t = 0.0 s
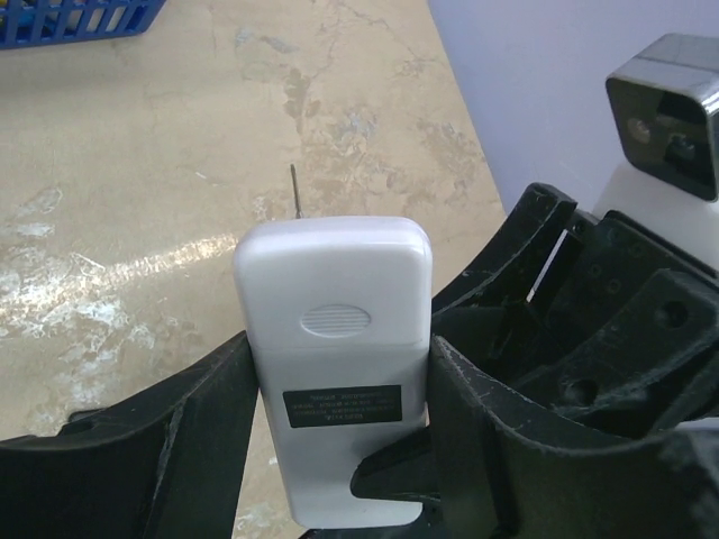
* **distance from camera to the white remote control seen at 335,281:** 114 mm
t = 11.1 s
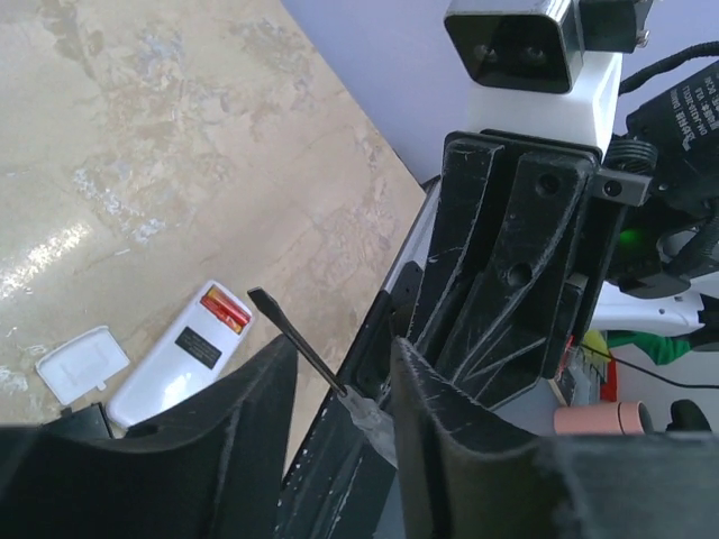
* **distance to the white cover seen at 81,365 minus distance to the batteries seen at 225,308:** -75 mm
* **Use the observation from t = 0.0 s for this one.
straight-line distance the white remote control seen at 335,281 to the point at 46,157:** 312 mm
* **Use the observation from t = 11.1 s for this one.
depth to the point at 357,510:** 418 mm
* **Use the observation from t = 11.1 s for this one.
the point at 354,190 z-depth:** 565 mm
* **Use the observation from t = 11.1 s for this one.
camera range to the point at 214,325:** 360 mm
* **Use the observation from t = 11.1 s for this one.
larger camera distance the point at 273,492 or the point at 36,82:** the point at 36,82
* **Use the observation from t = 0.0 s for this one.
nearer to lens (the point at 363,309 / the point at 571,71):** the point at 363,309
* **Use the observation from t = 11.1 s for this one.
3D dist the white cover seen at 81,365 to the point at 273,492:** 259 mm
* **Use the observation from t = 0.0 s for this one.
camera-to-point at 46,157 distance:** 313 mm
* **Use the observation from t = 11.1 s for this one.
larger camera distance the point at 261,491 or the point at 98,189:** the point at 98,189
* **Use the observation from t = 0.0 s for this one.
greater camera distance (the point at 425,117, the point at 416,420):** the point at 425,117
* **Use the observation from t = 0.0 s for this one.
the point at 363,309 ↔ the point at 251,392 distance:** 43 mm
